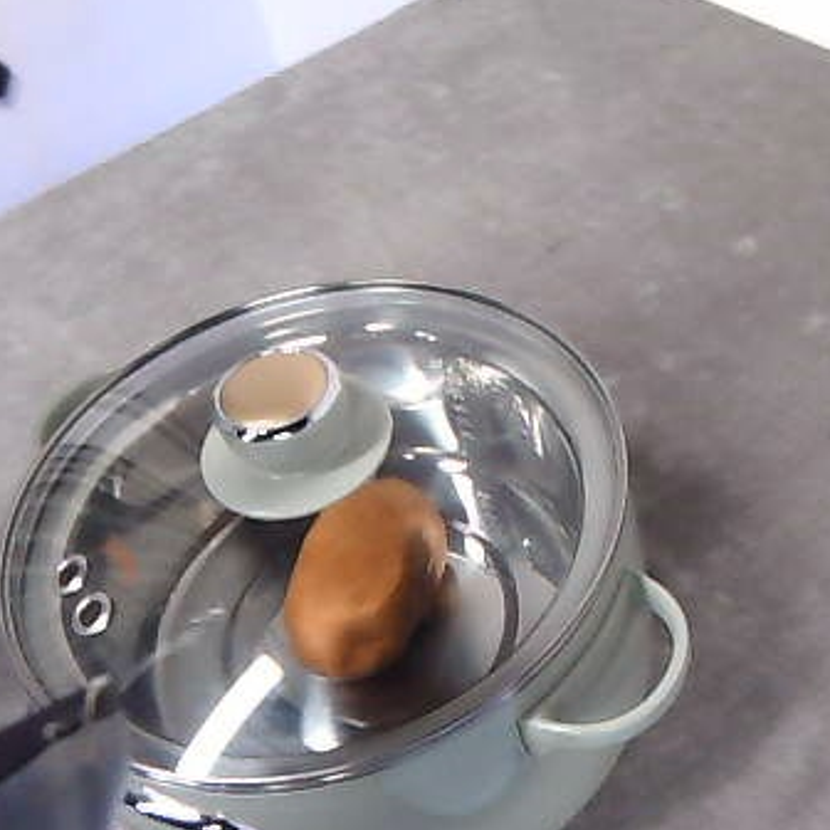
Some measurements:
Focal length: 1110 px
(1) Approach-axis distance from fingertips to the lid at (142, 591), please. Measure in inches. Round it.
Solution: About 12in
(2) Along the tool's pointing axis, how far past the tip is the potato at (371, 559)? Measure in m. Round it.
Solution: About 0.28m
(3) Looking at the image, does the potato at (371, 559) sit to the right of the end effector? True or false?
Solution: False
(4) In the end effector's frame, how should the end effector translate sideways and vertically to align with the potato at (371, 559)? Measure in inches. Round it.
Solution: 2in to the left, then 4in down
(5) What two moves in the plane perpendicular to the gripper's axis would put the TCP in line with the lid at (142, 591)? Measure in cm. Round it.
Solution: 16cm to the left, then 13cm down
